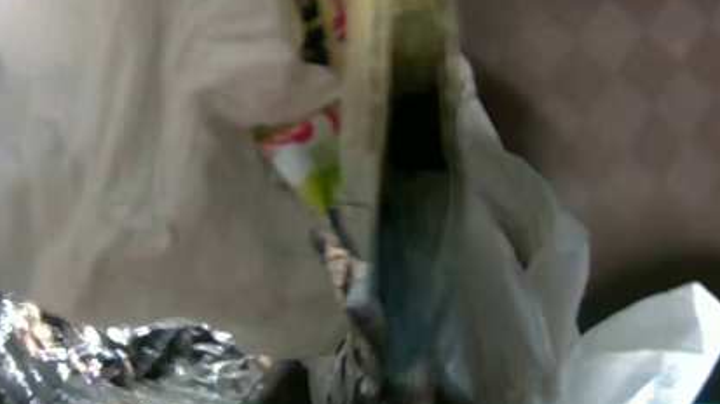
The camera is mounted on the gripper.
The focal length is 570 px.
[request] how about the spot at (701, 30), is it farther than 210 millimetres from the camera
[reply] no
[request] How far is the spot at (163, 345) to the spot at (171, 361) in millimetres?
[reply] approximately 3 millimetres
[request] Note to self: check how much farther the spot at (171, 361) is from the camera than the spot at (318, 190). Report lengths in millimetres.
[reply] approximately 25 millimetres
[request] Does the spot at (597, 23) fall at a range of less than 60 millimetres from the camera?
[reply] no
